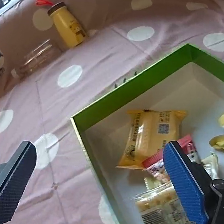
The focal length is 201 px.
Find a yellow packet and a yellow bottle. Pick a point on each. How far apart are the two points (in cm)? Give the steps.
Yellow packet: pixel (149, 139), depth ≈ 23.2 cm
Yellow bottle: pixel (67, 27), depth ≈ 54.4 cm
Gap across the image ≈ 28.1 cm
Depth gap = 54.4 − 23.2 = 31.2 cm
Distance = √(gap across the image² + depth gap²) = √(28.1² + 31.2²) = 42.0 cm
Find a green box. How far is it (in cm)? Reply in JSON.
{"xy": [193, 49], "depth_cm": 25.9}
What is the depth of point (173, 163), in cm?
9.6
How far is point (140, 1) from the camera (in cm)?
58.1
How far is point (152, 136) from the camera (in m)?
0.232
